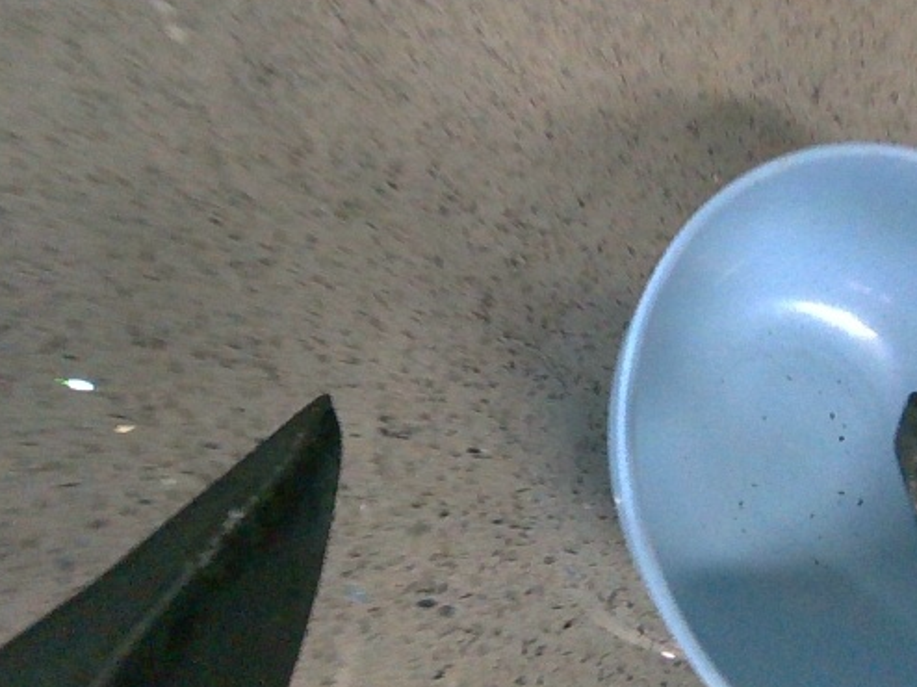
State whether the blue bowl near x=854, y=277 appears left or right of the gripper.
right
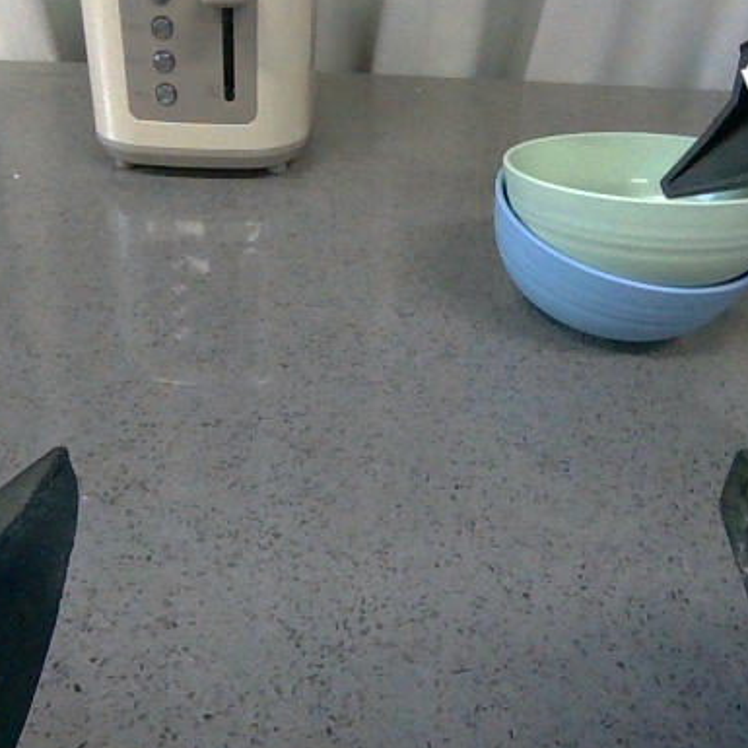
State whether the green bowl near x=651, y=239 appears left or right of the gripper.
right
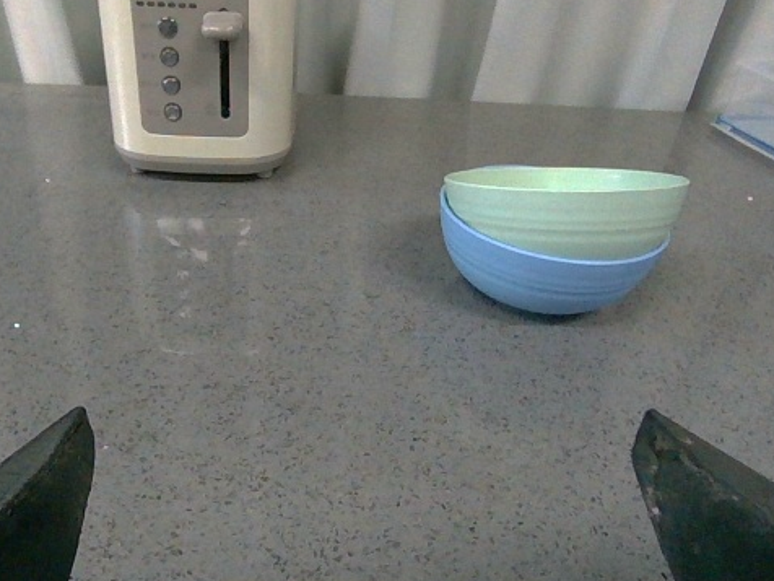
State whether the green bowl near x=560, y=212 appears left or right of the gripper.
right
